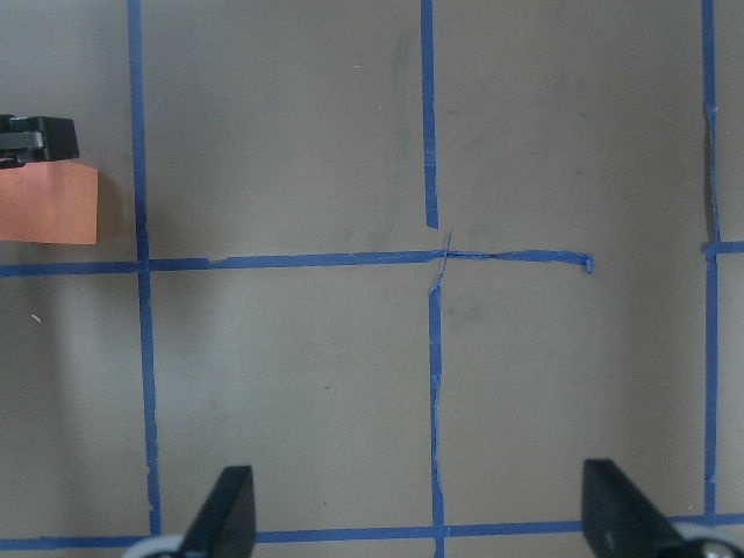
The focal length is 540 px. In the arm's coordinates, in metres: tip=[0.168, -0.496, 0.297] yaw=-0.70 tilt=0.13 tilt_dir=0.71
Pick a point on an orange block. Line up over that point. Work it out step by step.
Orange block: pixel (45, 204)
Where the gripper would land: (385, 355)
Gap right in the picture ≈ -0.245 m
Gap up in the picture ≈ 0.125 m
Picture right, in the arm's axes = (cos(yaw), sin(yaw)) = (cos(-0.70), sin(-0.70)) = (0.765, -0.644)
Picture up, in the arm's axes = (-sin(yaw), cos(yaw)) = (0.644, 0.765)
Move = gap right × picture right + gap up × picture up = -0.245 × (0.765, -0.644) + 0.125 × (0.644, 0.765) = (-0.107, 0.253) m
Goal = tip + move = (0.168, -0.496) + (-0.107, 0.253) = (0.061, -0.243) m
Length of the move = √((-0.107)² + 0.253²) = 0.275 m
Lined up already (within 0.02 m)? 0.275 ≥ 0.02, so no
